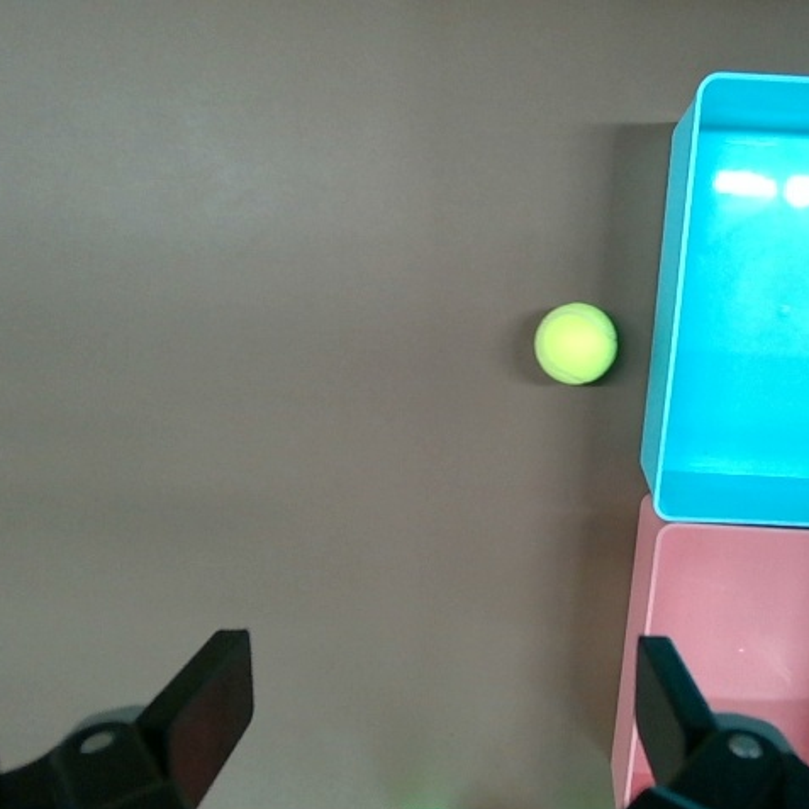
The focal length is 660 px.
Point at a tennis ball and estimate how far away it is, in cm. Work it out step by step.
Pixel: (577, 334)
Edges: (575, 302), (575, 384)
Size in pixels = 384 - 302 = 82 px
Real size: about 6.7 cm
Depth = focal length * real size / size in pixels = 660 * 6.7 / 82 = 53.9 cm
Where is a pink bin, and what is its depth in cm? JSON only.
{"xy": [806, 631], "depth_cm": 62.9}
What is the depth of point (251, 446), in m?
0.60
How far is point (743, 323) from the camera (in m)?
0.57
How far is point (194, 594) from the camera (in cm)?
63.0
